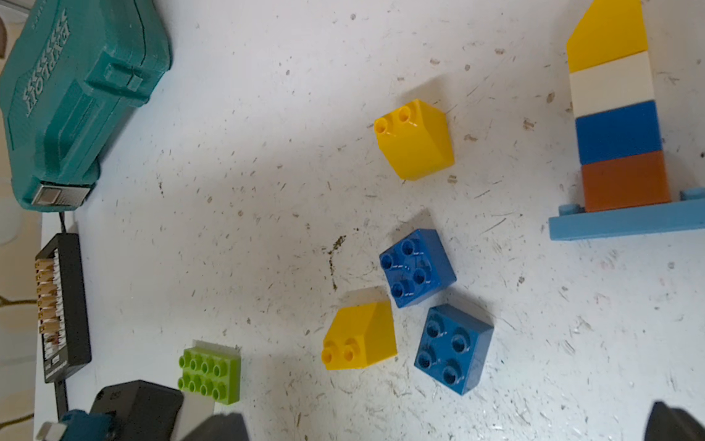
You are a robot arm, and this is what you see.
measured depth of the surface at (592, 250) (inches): 7
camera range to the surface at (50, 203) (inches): 21
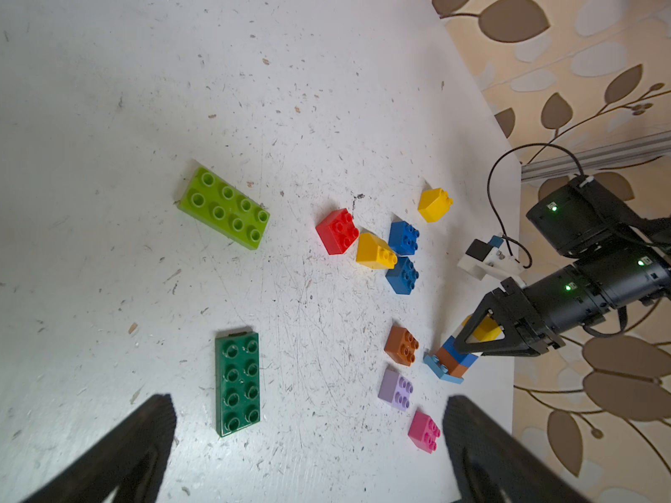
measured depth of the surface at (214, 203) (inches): 8
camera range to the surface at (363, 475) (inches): 12
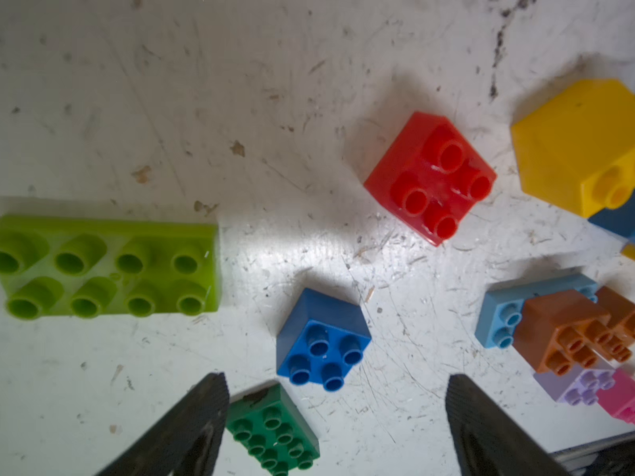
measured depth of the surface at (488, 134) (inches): 4
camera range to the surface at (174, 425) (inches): 3
